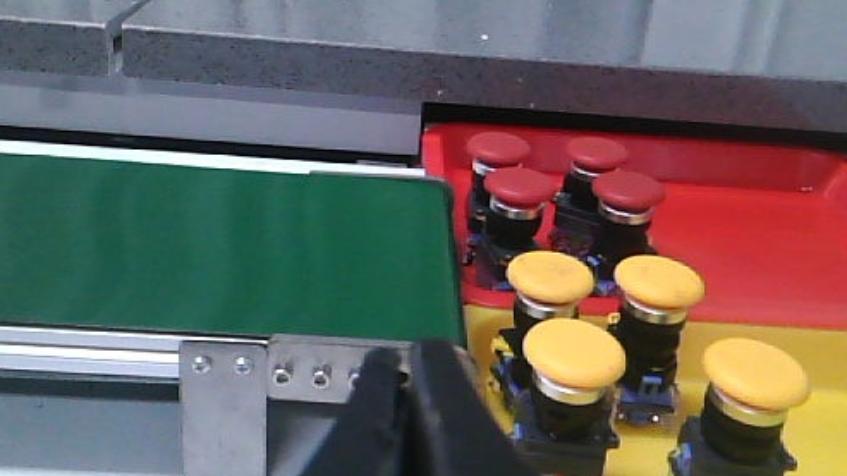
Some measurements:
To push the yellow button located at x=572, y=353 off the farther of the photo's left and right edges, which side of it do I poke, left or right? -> Right
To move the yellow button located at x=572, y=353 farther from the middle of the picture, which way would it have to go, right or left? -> Right
